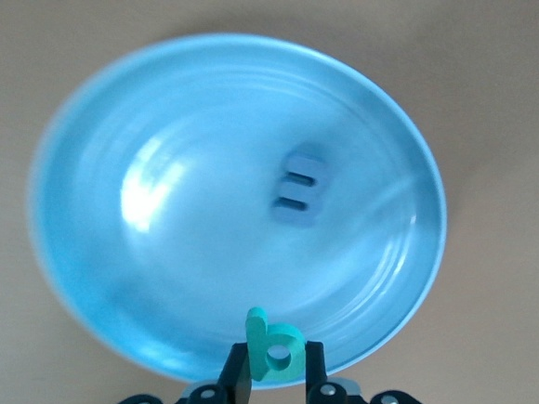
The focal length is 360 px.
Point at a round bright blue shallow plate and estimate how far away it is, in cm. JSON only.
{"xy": [160, 239], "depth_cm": 19.2}
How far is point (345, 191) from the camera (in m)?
0.19
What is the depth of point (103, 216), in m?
0.18
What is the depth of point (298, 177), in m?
0.18
